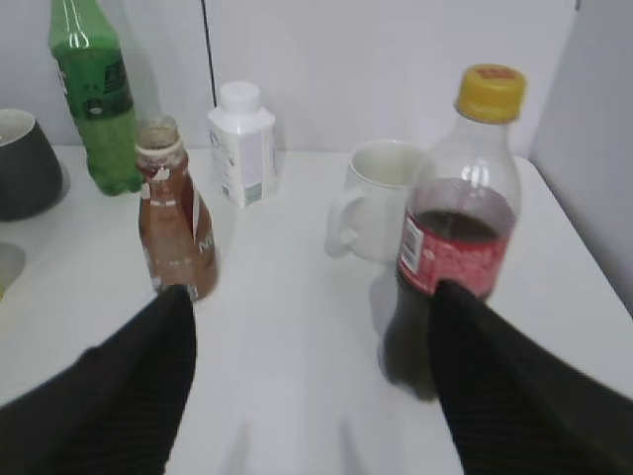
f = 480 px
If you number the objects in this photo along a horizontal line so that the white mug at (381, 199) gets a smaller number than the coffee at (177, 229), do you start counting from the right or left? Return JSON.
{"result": "right"}
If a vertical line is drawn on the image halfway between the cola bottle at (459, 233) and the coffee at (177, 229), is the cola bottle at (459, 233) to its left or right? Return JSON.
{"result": "right"}
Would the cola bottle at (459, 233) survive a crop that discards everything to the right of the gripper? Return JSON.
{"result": "no"}
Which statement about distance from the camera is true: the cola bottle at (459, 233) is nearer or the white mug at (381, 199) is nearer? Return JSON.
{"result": "the cola bottle is nearer"}
